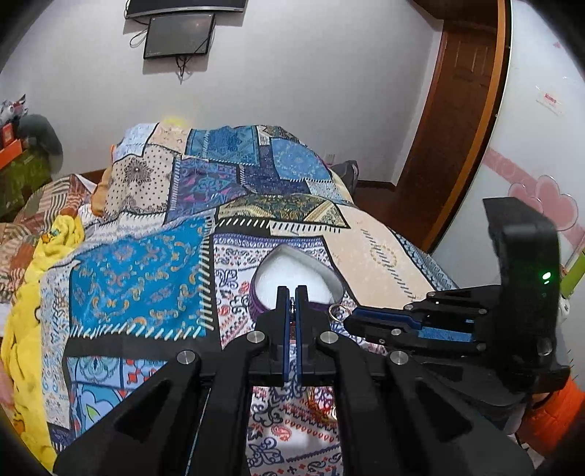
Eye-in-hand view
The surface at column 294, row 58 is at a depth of 1146 millimetres.
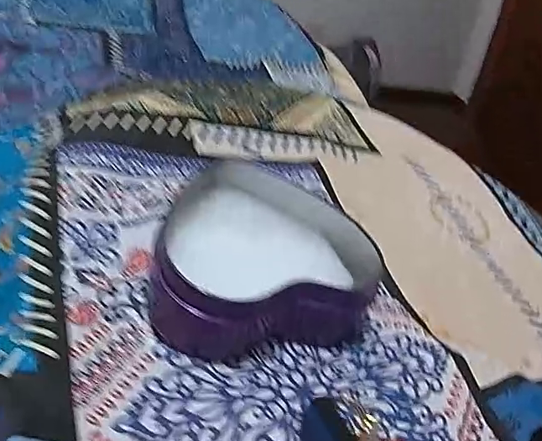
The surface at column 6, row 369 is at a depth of 167 millimetres.
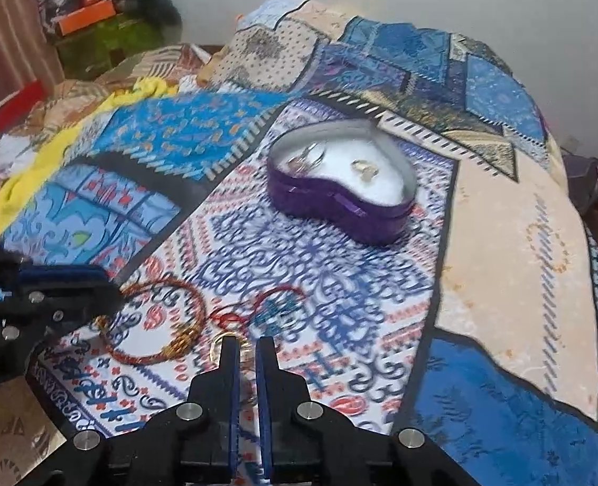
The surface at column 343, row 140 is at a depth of 233 millimetres.
